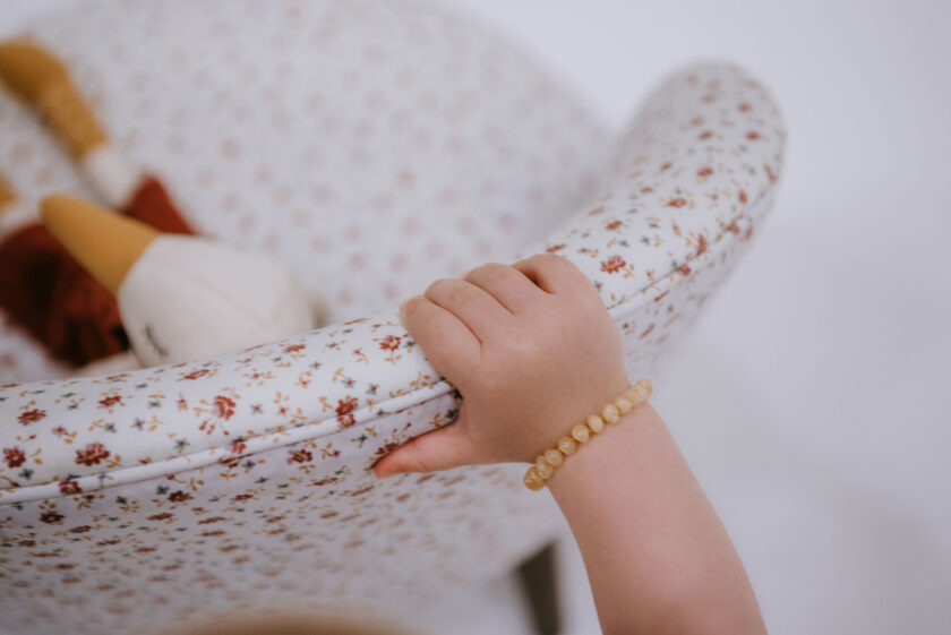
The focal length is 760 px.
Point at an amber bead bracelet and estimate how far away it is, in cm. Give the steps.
Pixel: (585, 432)
Edges: (525, 482), (649, 382)
Apparent size = sqrt((649 - 525)^2 + (482 - 382)^2) = 159 px
Actual size ≈ 4.7 cm
Depth = focal length * actual size / apparent size = 760 * 4.7 / 159 = 22.5 cm
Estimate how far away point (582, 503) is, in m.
0.223
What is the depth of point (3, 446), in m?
0.204
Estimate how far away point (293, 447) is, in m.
0.213
